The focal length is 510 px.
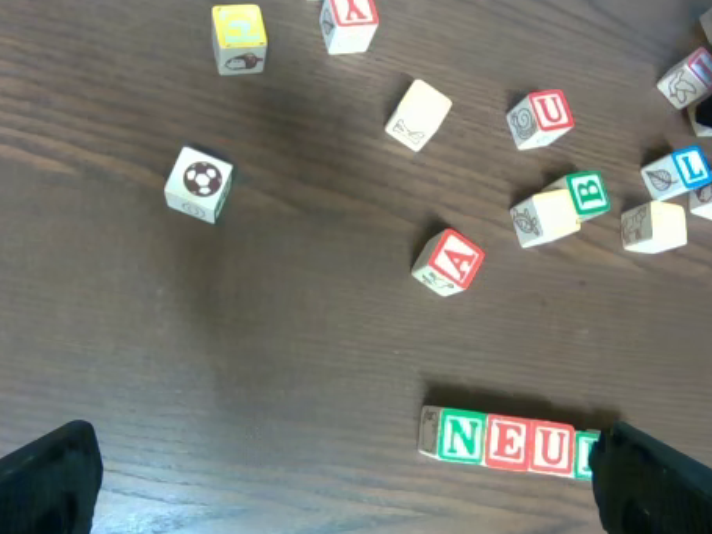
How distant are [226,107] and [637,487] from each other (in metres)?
0.317

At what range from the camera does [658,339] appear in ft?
1.258

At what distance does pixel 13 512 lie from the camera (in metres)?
0.073

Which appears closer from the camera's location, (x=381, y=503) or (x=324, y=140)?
(x=381, y=503)

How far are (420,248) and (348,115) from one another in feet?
0.346

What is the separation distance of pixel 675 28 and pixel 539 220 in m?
0.272

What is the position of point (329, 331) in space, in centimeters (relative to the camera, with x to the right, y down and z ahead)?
(-1.7, 4.0, 31.9)

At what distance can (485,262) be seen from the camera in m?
0.359

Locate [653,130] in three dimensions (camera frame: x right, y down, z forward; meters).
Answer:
(0.247, -0.113, 0.428)

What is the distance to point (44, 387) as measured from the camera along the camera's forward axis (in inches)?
10.66

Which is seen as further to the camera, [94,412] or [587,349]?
[587,349]

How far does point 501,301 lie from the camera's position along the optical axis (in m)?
0.356

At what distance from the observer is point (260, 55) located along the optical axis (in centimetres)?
32.6

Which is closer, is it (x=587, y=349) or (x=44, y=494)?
(x=44, y=494)

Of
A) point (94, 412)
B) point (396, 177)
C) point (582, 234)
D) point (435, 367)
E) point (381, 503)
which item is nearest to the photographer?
point (94, 412)

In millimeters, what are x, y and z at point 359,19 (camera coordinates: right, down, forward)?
(2, -164, 337)

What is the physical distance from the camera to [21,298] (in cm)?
27.7

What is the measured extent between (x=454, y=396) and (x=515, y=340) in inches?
2.37

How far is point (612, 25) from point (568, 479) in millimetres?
373

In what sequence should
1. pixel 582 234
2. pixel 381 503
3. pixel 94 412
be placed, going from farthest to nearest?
pixel 582 234, pixel 381 503, pixel 94 412

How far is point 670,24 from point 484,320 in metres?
0.340

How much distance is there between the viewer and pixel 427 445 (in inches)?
12.06

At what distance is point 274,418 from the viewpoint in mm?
299
